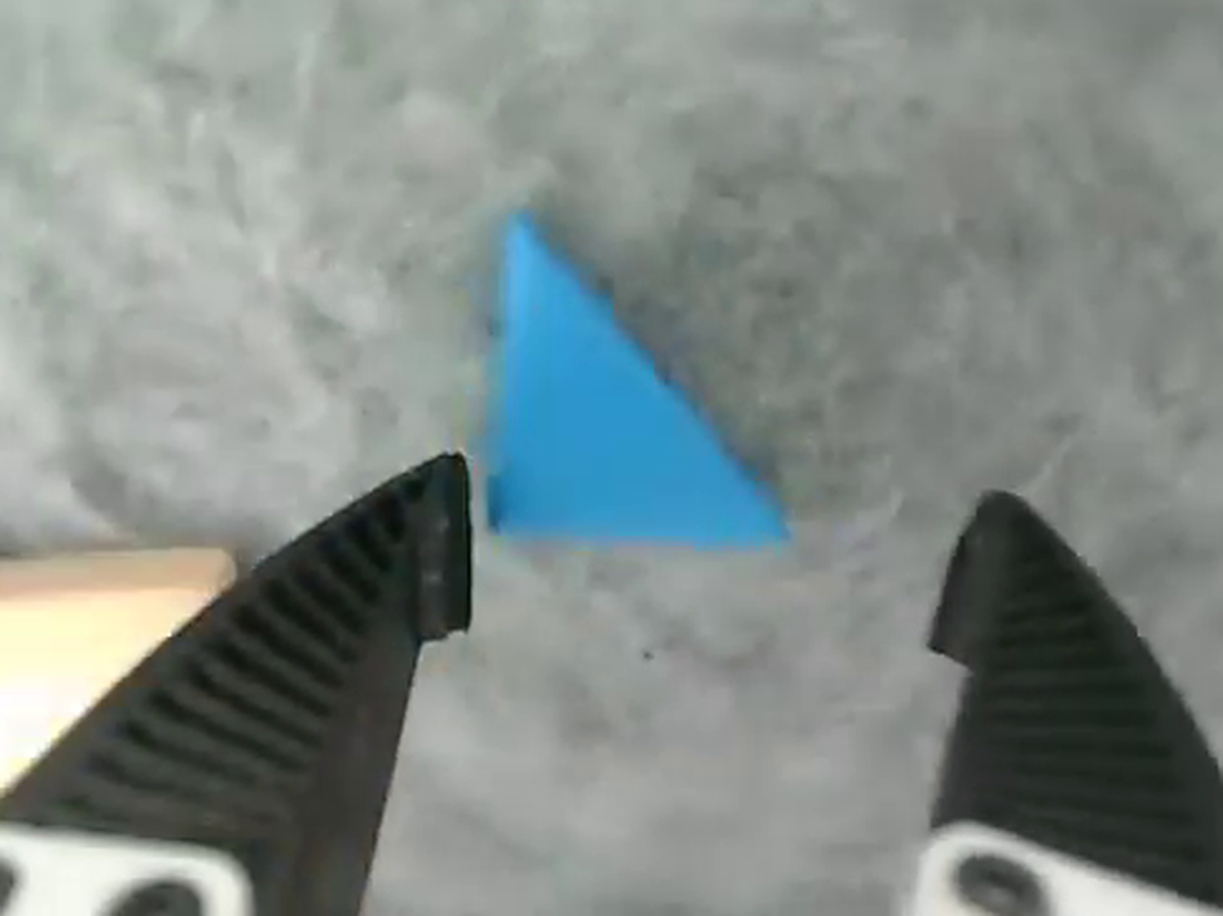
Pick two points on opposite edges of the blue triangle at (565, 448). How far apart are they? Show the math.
Physical size ≈ 2.6 cm
Edges: (489, 514), (656, 371)
Size in pixels = sqrt((656 - 489)^2 + (514 - 371)^2) = 220 px
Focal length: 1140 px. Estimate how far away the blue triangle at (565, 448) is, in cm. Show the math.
Distance = focal length * physical size / size in pixels = 1140 * 2.6 / 220 = 13.5 cm
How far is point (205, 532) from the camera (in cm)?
14.1
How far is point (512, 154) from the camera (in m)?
0.128
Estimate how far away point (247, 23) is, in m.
0.124
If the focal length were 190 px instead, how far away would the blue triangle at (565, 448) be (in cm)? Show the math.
Distance = focal length * physical size / size in pixels = 190 * 2.6 / 220 = 2.2 cm
